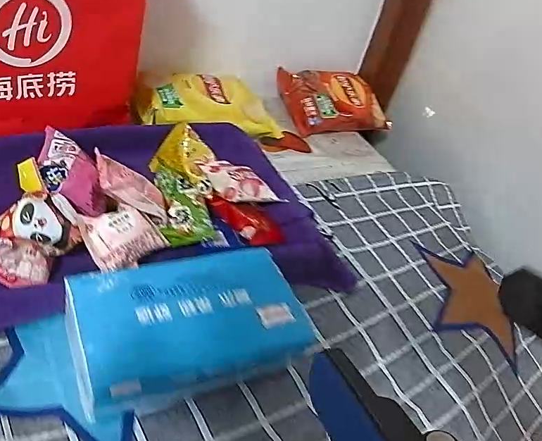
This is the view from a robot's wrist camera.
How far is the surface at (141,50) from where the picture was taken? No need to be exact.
approx. 52cm

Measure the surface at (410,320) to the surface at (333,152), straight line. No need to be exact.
approx. 29cm

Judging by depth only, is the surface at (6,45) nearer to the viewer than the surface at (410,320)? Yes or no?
yes

